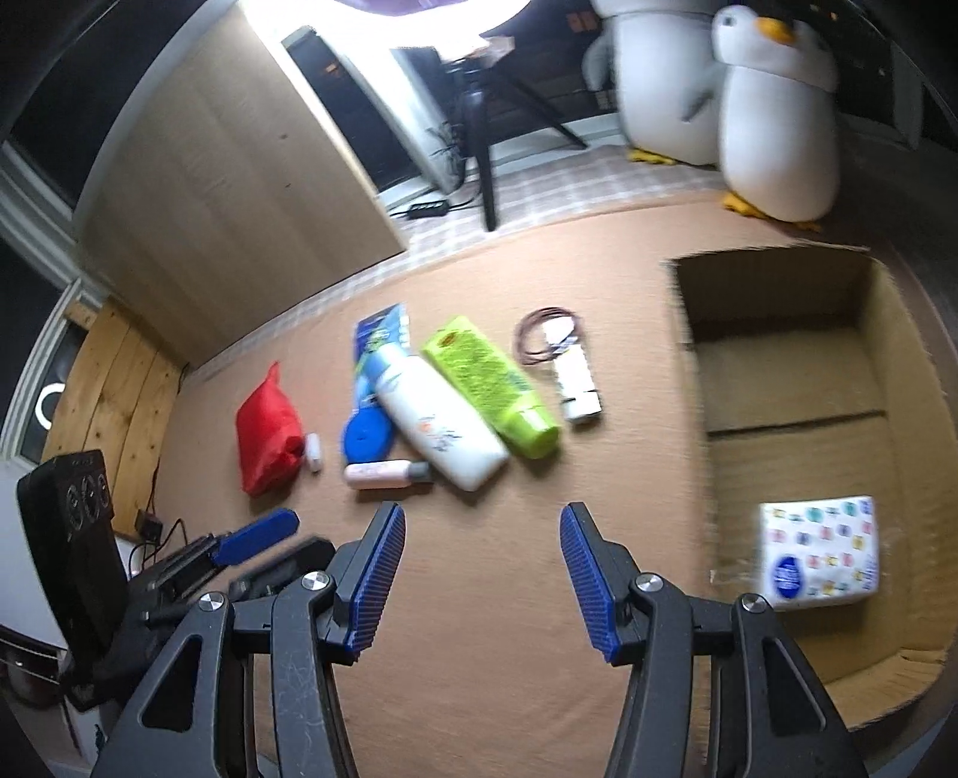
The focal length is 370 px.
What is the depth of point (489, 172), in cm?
32.5
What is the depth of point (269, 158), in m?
0.298
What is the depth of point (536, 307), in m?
0.289
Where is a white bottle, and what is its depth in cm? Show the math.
Pixel: (447, 430)
Endpoints: (406, 437), (454, 389)
Span in pixels = √((454 - 406)² + (437 - 389)²) = 68 px
True span ≈ 4.8 cm
Distance from the camera = focal length × true span / span in pixels = 370 × 4.8 / 68 = 26.1 cm
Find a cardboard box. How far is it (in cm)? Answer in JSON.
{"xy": [793, 409], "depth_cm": 17.0}
